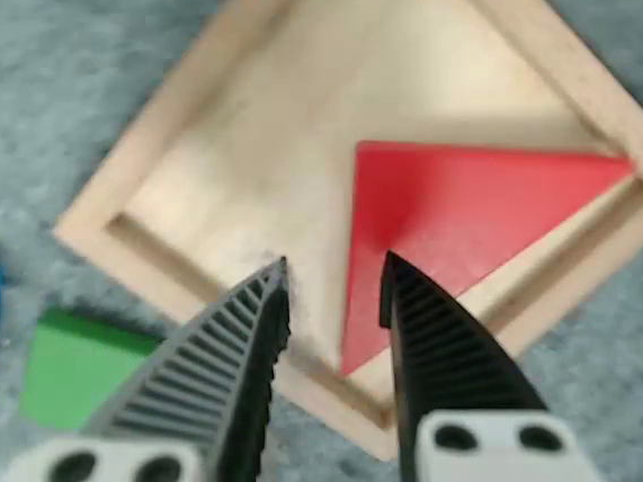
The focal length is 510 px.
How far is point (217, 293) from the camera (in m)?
0.153
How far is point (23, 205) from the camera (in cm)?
14.6
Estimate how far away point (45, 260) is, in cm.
15.2
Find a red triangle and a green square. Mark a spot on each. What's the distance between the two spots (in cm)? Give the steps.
Red triangle: at (457, 211), depth ≈ 14.1 cm
Green square: at (81, 358), depth ≈ 14.8 cm
Gap in the image plane ≈ 11.6 cm
Depth gap = 14.8 − 14.1 = 0.7 cm
Distance = √(gap in the image plane² + depth gap²) = √(11.6² + 0.7²) = 11.6 cm
